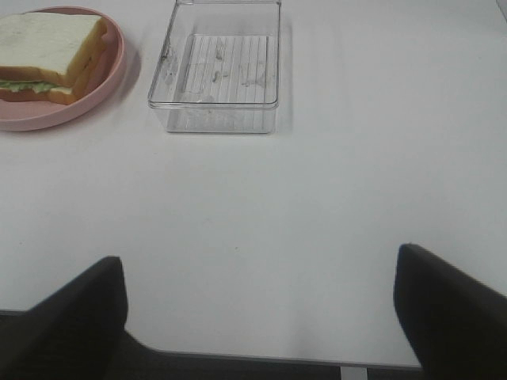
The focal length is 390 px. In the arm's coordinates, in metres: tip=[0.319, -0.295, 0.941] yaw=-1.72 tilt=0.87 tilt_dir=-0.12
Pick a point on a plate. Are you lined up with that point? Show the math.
Plate: at (18, 115)
Going straight down, the gripper lands at: (258, 349)
Error right in the image ≈ -0.266 m
Error up in the image ≈ 0.248 m
Image right, in the arm's axes = (cos(yaw), sin(yaw)) = (cos(-1.72), sin(-1.72)) = (-0.149, -0.989)
Image up, in the arm's axes = (-sin(yaw), cos(yaw)) = (0.989, -0.149)
Move = error right × image right + error up × image up = -0.266 × (-0.149, -0.989) + 0.248 × (0.989, -0.149) = (0.285, 0.226) m
New position = tip + move = (0.319, -0.295) + (0.285, 0.226) = (0.604, -0.069) m
Length of the move = √(0.285² + 0.226²) = 0.364 m
Lined up (within 0.02 m)? 0.364 ≥ 0.02, so no
